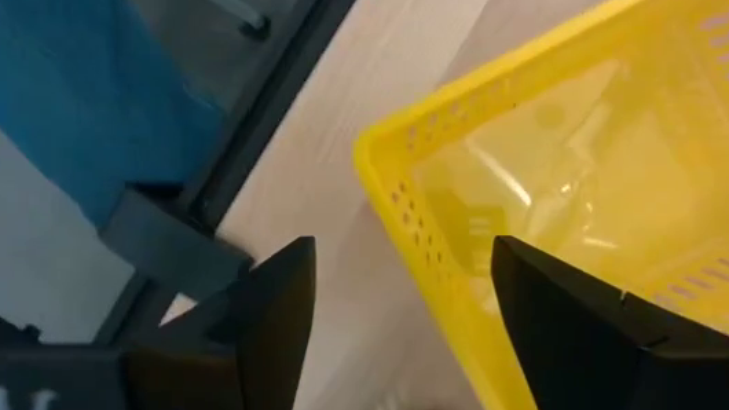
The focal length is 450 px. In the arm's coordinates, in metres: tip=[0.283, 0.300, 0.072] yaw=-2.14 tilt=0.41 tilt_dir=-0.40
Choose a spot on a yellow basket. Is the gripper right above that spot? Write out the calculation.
Yellow basket: pixel (604, 147)
Going straight down, the gripper lands at: (406, 251)
Offset right in the image ≈ 0.077 m
Offset up in the image ≈ 0.034 m
Image right, in the arm's axes = (cos(yaw), sin(yaw)) = (cos(-2.14), sin(-2.14)) = (-0.539, -0.842)
Image up, in the arm's axes = (-sin(yaw), cos(yaw)) = (0.842, -0.539)
Move = offset right × image right + offset up × image up = 0.077 × (-0.539, -0.842) + 0.034 × (0.842, -0.539) = (-0.013, -0.083) m
Goal = tip + move = (0.283, 0.300) + (-0.013, -0.083) = (0.270, 0.217) m
Distance to move = √((-0.013)² + (-0.083)²) = 0.084 m
Lined up (within 0.02 m)? 0.084 ≥ 0.02, so no
